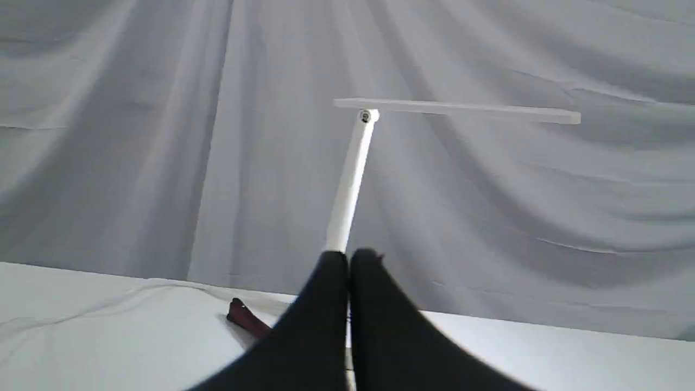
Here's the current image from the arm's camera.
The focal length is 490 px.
The lamp stem at (x=350, y=178) and the spot at (x=380, y=205) are 1.0 m apart.
The lamp stem at (x=350, y=178) appears at a camera distance of 0.6 m.
Between the spot at (x=522, y=329) and the spot at (x=415, y=196), the more distant from the lens is the spot at (x=415, y=196).
The depth of the spot at (x=380, y=205) is 1.6 m.
From the viewpoint of this photo, the spot at (x=486, y=229) is 1.7 m away.
The range from the camera to the spot at (x=152, y=72) is 1.4 m.
